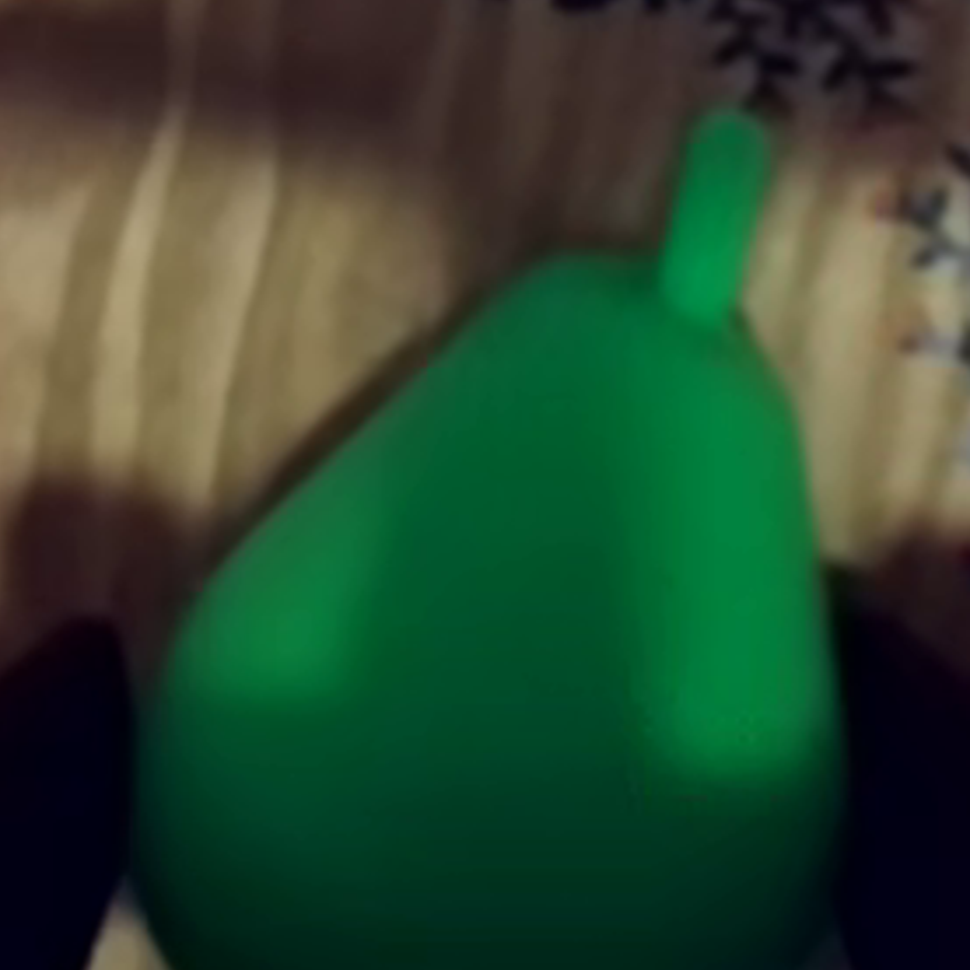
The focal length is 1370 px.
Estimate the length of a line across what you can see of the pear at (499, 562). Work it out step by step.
Physical size ≈ 4.6 cm
Opposite edges: (225, 562), (814, 562)
Size in pixels = 814 - 225 = 589 px
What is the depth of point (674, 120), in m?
0.135
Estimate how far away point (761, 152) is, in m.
0.113
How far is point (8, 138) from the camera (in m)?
0.146
